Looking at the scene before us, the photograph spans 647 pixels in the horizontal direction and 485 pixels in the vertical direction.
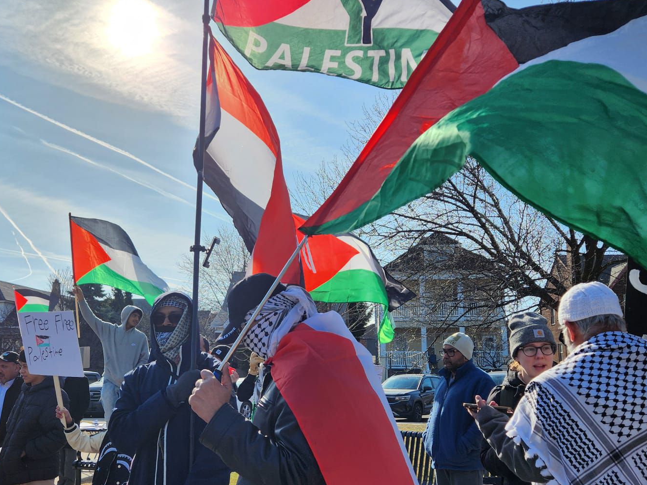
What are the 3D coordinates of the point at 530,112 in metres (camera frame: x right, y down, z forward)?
(0.81, -0.50, 2.41)

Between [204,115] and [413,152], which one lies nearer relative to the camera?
[413,152]

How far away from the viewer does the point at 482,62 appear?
2500 millimetres

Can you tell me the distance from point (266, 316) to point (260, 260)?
2.83 feet

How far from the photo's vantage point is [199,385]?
2.27 metres

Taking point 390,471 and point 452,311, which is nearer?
point 390,471

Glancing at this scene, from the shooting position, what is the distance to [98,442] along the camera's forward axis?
440 cm

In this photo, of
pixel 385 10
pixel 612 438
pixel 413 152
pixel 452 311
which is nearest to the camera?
pixel 612 438

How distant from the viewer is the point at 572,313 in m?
2.35

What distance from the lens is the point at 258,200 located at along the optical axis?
12.5ft

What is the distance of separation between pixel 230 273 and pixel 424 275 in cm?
1553

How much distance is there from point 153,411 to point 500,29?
239cm

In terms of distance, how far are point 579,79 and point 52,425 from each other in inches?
175

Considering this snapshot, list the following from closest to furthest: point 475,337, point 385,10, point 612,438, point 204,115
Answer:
point 612,438 < point 204,115 < point 385,10 < point 475,337

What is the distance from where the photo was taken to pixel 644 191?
234cm

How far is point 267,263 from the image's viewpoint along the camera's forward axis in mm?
3291

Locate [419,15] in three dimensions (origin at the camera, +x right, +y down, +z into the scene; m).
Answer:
(0.63, -1.50, 4.13)

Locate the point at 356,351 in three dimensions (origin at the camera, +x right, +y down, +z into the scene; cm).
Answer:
(13, 45, 241)

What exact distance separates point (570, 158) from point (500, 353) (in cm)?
3846

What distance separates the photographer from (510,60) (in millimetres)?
2467

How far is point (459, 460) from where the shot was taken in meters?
4.61

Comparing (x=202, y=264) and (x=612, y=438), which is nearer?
(x=612, y=438)

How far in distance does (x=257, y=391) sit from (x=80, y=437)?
210 cm
